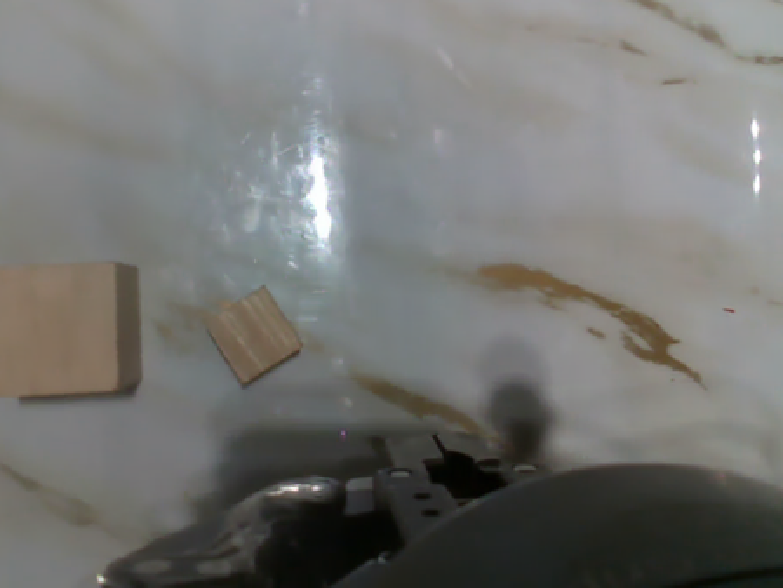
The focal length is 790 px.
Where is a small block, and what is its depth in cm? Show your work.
Location: (61, 307)
Edge pixels: (61, 264), (65, 396)
Size in pixels = sqrt((65 - 61)^2 + (396 - 264)^2) = 132 px
Physical size ≈ 5.0 cm
Depth = focal length * physical size / size in pixels = 790 * 5.0 / 132 = 29.9 cm
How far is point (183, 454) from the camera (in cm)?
34.5
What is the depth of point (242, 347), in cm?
34.4
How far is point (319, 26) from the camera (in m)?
0.355
